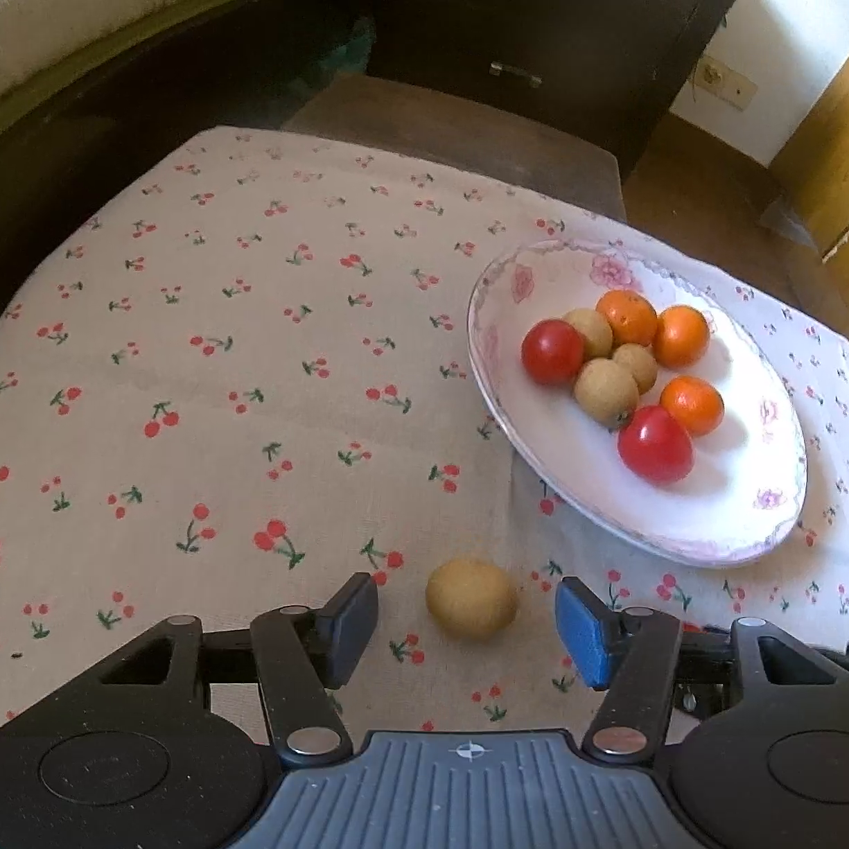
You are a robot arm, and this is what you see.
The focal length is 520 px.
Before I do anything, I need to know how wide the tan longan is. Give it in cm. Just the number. 2.9
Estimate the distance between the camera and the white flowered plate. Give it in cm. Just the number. 21.1
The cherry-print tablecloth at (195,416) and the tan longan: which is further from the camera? cherry-print tablecloth
